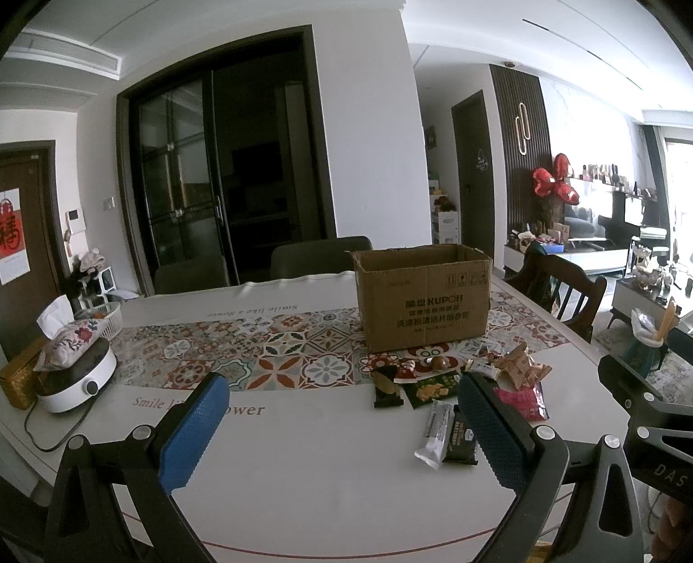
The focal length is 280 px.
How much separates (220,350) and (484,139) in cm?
327.9

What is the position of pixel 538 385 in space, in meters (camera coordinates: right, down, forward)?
(0.268, 0.140, 0.297)

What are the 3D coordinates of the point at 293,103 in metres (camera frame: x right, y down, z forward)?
(-0.346, -1.191, 1.553)

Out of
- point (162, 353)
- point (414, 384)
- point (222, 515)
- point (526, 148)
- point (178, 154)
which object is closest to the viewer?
point (222, 515)

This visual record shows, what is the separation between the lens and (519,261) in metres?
2.240

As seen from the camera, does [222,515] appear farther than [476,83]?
No

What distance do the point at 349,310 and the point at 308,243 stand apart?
0.412m

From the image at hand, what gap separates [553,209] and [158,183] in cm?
357.0

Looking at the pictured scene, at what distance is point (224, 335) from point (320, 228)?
4.106 ft

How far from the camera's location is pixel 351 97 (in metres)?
1.406

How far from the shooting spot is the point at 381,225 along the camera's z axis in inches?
65.99

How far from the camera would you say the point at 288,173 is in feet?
5.686

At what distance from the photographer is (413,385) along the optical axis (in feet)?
1.237

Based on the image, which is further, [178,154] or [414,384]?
[178,154]

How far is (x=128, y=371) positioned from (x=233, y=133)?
5.463 ft

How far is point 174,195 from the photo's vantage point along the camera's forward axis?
1654 millimetres

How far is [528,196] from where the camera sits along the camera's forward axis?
2.323 metres

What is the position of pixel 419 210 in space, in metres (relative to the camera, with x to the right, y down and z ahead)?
(0.454, -0.446, 1.656)

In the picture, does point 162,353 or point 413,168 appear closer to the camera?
point 162,353

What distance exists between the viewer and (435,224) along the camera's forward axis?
3797 mm

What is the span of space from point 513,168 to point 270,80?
231.2 cm

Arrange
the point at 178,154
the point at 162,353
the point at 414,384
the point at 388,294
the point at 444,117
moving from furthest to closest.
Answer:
the point at 444,117 → the point at 178,154 → the point at 162,353 → the point at 388,294 → the point at 414,384

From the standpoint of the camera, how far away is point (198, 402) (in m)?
0.080
